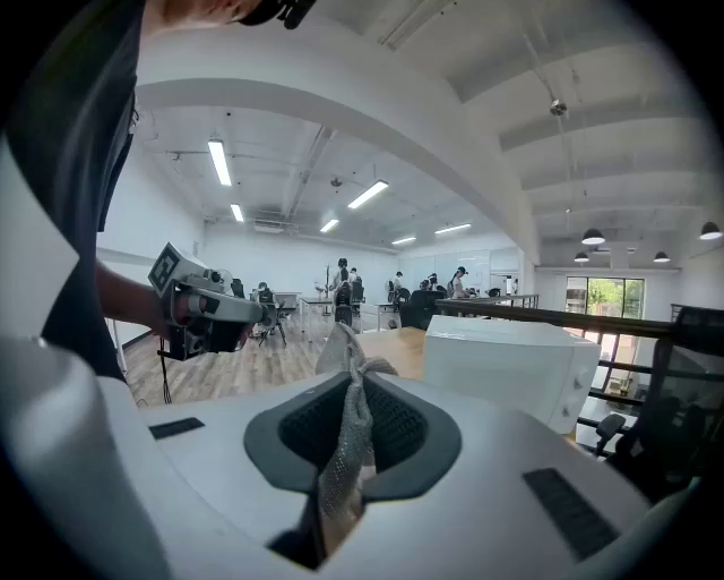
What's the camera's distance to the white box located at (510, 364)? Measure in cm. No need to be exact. Roughly 29cm from the viewpoint.
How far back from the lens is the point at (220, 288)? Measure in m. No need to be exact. Approximately 0.24m.
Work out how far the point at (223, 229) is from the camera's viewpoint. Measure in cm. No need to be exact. I'd say 449cm.
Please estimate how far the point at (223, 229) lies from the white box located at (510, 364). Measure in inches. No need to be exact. Looks like 266in.
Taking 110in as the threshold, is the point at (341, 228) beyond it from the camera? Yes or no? yes
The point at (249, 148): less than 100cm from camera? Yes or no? no
